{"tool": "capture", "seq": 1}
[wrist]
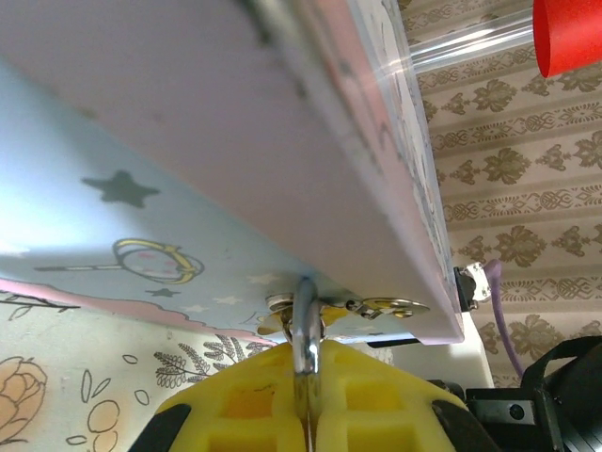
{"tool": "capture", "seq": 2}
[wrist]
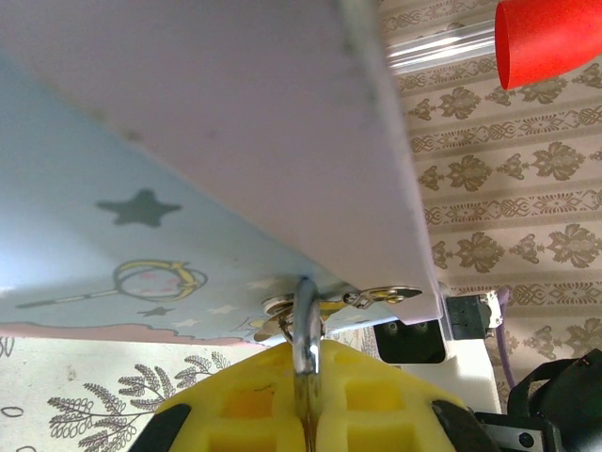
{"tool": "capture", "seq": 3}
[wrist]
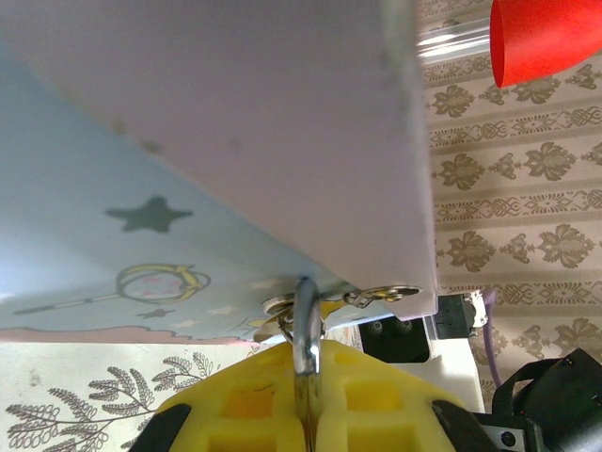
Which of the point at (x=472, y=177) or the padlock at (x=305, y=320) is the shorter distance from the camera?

padlock at (x=305, y=320)

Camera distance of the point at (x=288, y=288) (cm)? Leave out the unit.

8.2

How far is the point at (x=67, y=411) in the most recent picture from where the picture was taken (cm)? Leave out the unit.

10.2

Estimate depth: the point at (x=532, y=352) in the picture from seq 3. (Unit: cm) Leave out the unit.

53.4

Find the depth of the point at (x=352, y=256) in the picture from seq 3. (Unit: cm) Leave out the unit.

6.9

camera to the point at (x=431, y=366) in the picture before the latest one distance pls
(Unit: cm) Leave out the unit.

19.5

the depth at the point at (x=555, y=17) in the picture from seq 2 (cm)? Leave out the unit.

32.6

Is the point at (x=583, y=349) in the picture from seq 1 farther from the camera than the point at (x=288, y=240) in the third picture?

Yep.

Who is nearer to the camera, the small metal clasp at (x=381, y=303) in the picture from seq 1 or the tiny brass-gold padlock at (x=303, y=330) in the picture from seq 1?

tiny brass-gold padlock

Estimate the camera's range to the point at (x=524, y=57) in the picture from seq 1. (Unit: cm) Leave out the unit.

65.8

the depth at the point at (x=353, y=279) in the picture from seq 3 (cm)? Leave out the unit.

7.9

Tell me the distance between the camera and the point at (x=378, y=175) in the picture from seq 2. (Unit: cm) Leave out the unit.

4.9

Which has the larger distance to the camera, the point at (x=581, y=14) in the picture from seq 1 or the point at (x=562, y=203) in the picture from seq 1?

point at (x=562, y=203) in the picture from seq 1

